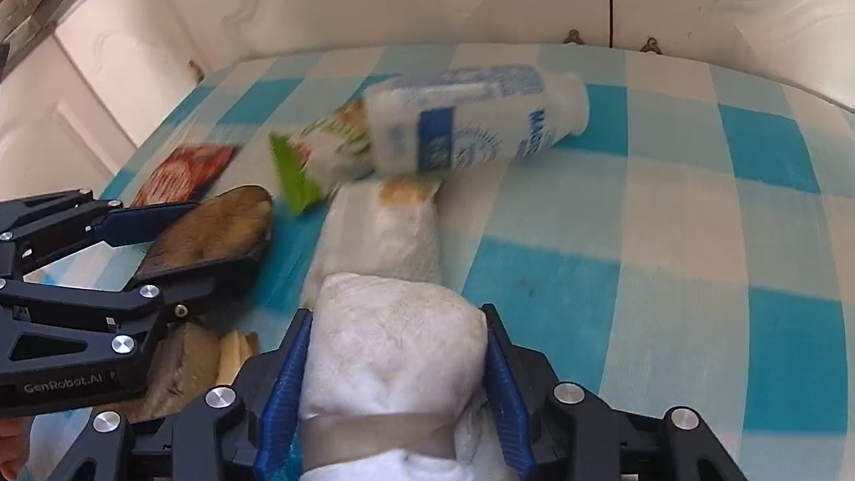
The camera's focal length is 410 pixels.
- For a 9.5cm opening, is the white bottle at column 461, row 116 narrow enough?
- Yes
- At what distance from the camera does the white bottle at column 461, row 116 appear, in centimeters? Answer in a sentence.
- Along the camera's viewing axis, the white bottle at column 461, row 116 is 14.8cm out.
